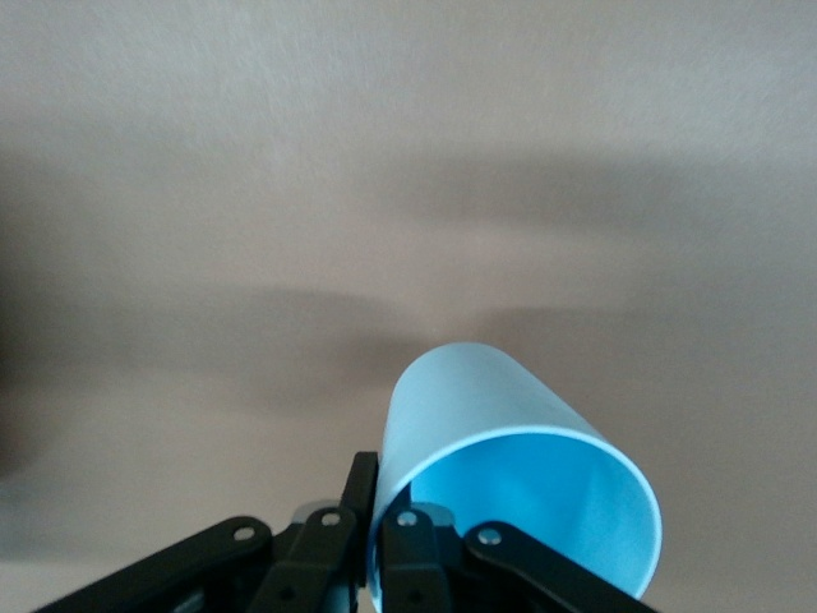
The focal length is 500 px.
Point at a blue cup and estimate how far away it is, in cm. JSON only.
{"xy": [475, 471], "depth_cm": 21.1}
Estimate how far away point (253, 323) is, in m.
0.269
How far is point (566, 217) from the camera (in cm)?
24.5
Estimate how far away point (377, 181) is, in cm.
24.1
